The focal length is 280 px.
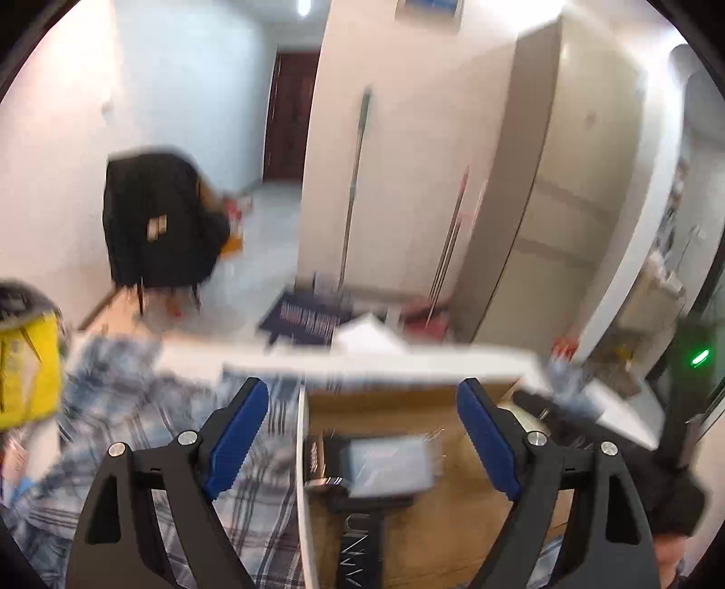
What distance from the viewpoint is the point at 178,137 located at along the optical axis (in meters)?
1.601

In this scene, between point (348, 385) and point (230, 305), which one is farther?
point (230, 305)

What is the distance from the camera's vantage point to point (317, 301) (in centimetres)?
159.6

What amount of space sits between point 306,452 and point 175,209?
3.883 ft

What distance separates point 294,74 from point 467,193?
11.064 feet

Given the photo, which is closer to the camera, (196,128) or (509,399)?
(509,399)

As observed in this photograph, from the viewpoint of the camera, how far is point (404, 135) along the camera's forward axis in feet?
3.833

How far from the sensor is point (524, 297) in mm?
1096

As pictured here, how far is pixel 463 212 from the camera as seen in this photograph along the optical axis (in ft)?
4.514

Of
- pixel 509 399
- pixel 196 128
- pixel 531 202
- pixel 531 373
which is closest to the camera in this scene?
pixel 509 399

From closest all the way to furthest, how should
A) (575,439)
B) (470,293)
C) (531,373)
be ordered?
1. (575,439)
2. (531,373)
3. (470,293)

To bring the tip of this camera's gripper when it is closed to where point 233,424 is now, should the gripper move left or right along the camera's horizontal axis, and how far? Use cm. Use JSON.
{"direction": "left", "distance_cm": 4.4}

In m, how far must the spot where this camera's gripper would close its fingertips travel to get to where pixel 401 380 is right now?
0.199

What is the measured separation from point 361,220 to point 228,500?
1408mm

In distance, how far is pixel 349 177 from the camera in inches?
51.38

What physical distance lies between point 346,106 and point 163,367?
1.340 m

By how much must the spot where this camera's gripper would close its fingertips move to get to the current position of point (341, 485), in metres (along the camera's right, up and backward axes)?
(-0.016, -0.099, -0.046)

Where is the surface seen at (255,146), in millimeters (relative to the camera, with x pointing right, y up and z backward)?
(-1485, 2212, -3204)

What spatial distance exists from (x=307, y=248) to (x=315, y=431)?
4.585ft

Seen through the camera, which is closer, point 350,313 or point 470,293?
point 470,293

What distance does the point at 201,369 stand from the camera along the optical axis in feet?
0.901

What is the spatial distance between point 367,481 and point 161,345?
0.978 ft

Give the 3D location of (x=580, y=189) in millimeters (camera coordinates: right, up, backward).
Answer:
(863, 463, -779)

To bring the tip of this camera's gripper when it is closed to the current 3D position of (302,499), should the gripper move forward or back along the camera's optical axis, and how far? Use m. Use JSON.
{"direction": "forward", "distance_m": 0.027}

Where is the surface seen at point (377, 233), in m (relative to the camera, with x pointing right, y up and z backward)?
(0.078, 0.391, -1.471)

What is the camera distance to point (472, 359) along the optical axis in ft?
1.199

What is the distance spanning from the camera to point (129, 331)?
3.740 feet
